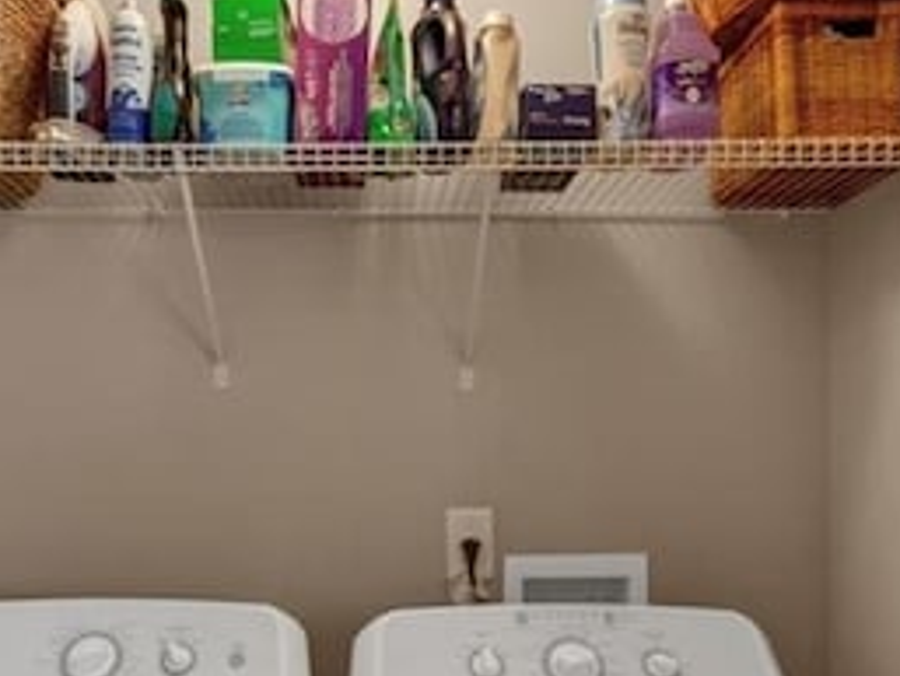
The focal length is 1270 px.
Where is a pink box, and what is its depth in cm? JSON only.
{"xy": [334, 47], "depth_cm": 167.1}
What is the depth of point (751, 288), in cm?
200.5
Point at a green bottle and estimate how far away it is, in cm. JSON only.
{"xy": [390, 82], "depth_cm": 169.9}
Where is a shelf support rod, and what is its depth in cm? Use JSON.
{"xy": [204, 281], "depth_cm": 186.9}
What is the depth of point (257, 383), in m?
2.00
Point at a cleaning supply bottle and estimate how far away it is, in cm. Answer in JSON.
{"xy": [442, 61], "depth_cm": 169.1}
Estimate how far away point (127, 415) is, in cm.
199.7
